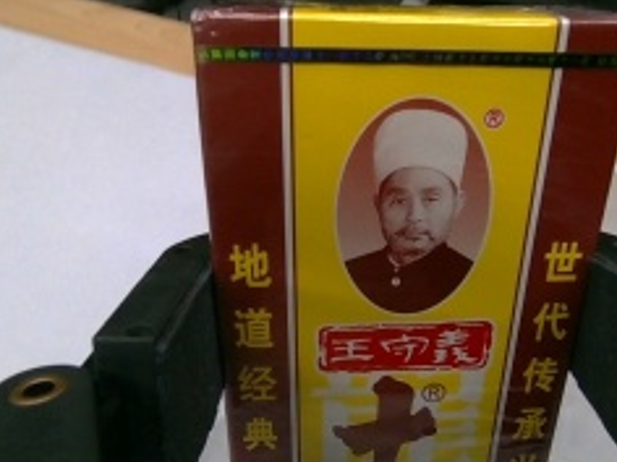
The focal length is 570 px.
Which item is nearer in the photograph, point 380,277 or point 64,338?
point 380,277

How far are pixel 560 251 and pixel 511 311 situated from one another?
1.2cm

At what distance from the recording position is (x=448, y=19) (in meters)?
0.070

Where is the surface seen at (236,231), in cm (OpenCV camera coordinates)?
(-1.0, 0.0, 8.2)

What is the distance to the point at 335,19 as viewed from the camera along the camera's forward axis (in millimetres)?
69

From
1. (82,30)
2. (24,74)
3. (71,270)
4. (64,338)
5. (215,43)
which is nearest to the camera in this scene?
(215,43)

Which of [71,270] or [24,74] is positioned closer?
[71,270]

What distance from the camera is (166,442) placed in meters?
0.070

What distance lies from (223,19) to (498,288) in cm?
5.4

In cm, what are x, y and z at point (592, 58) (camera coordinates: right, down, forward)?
(3.6, -2.2, 7.0)

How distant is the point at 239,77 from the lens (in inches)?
2.86

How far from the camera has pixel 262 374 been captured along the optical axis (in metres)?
0.091

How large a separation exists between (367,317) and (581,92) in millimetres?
44

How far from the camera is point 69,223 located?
28.0 cm

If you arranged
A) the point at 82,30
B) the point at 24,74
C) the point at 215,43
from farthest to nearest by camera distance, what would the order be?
the point at 82,30 → the point at 24,74 → the point at 215,43

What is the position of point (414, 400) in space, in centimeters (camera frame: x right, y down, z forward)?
(1.8, 2.8, 9.3)

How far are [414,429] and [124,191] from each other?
233 mm

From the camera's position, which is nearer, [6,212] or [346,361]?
[346,361]

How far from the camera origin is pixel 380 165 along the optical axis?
78 mm

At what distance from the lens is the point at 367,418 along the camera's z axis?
9.4 centimetres

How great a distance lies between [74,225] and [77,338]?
0.061m

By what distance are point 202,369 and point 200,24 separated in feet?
0.152

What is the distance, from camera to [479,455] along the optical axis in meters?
0.097
